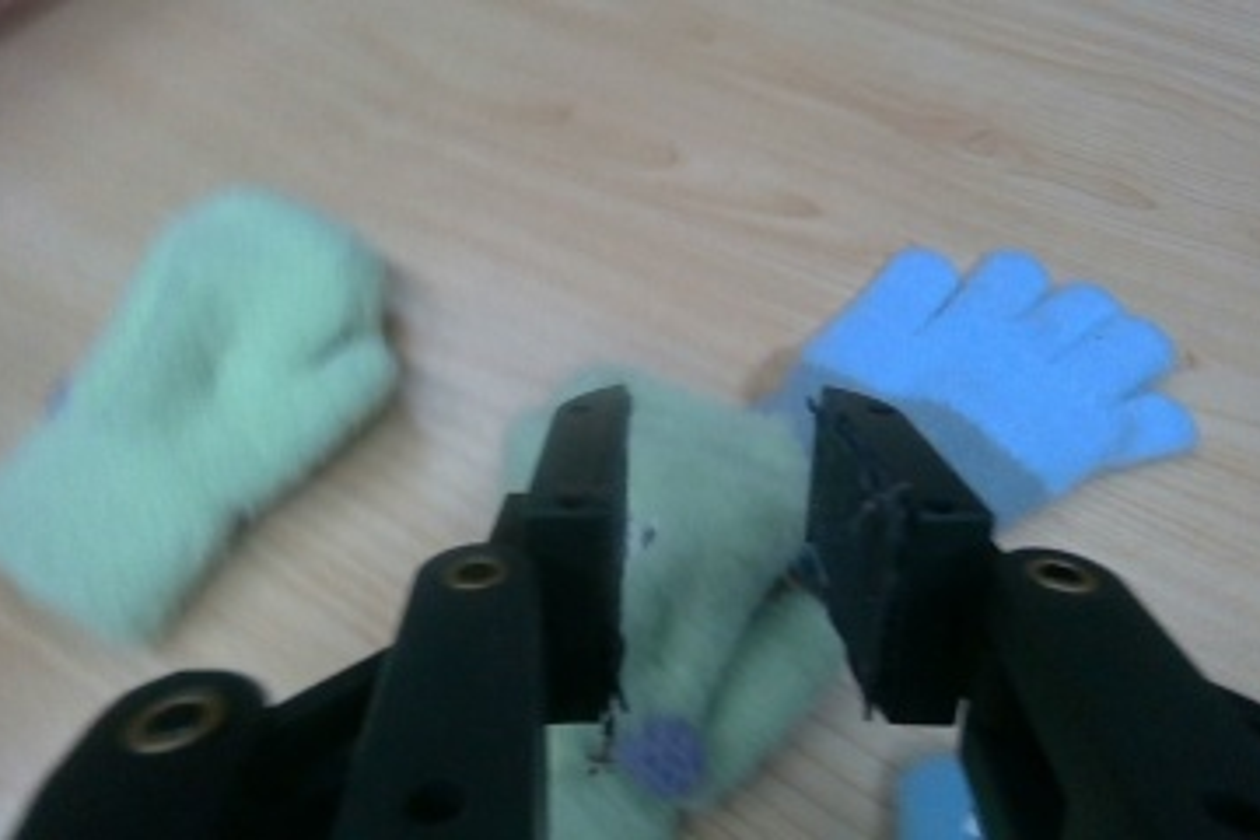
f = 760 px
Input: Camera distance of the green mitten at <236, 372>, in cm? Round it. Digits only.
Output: 18
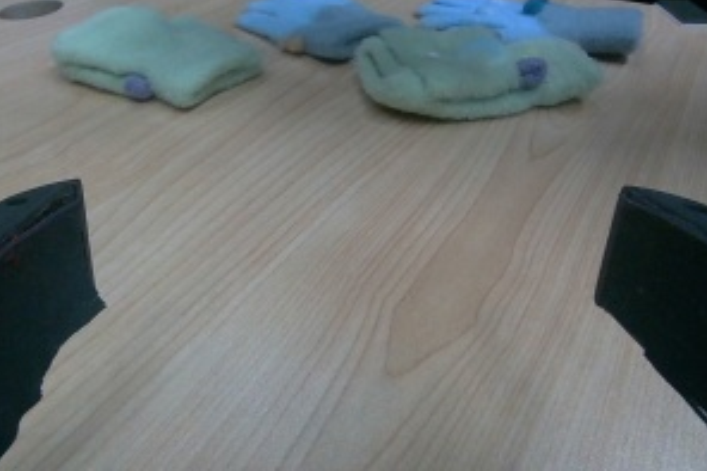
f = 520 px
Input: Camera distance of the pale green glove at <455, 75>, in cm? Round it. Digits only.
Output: 24
